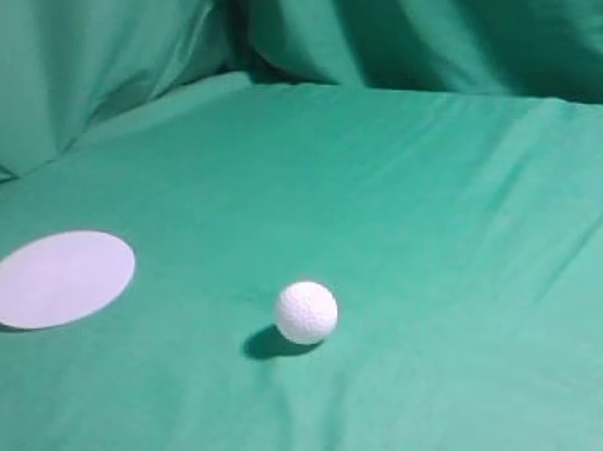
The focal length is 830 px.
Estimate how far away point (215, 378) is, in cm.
53.3
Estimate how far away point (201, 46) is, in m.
1.004
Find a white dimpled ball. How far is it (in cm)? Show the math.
Position in the image: (305, 310)
Edge pixels: (275, 313), (338, 313)
Span in the image = 338 - 275 = 63 px
Real span ≈ 4.0 cm
Depth = focal length · real span / span in the image = 830 · 4.0 / 63 = 52.7 cm
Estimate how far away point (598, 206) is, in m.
0.611
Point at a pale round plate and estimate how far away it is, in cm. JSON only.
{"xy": [62, 276], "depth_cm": 67.4}
